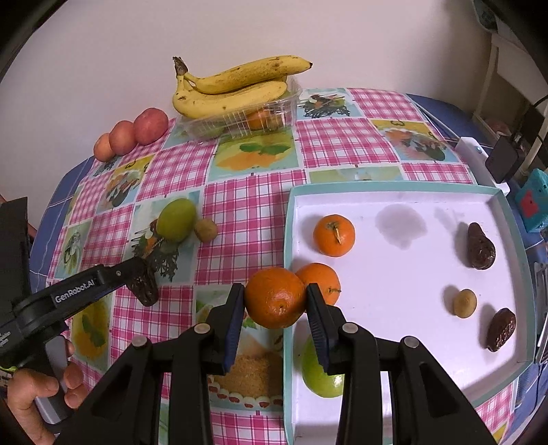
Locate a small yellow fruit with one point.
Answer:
(465, 303)

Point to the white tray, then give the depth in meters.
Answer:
(404, 267), 0.161 meters

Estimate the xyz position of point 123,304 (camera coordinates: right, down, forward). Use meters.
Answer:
(-0.177, 0.082, 0.192)

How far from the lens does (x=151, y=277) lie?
7.35 inches

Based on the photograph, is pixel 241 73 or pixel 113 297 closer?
pixel 113 297

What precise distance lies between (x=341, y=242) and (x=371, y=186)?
7.1 cm

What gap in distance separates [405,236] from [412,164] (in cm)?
10.4

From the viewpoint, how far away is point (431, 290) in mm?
145

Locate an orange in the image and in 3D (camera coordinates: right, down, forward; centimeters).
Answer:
(276, 297), at (0.2, 3.2, 10.6)

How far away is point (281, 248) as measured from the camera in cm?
19.5

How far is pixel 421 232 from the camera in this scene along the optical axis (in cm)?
17.1

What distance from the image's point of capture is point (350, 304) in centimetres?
15.7

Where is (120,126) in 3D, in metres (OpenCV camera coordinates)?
(-0.319, -0.227, 0.308)

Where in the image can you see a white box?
(474, 151)

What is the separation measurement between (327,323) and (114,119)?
1.958ft

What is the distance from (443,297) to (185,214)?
265mm

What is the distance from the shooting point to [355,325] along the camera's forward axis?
0.078m

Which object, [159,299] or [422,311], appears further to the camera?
[159,299]

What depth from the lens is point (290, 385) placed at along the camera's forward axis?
0.389 ft

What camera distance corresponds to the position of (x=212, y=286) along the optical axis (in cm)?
18.8

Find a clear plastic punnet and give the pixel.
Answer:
(240, 118)

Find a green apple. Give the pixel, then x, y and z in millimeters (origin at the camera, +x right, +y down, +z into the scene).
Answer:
(319, 375), at (30, 91, 112)

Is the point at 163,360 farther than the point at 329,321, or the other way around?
the point at 329,321
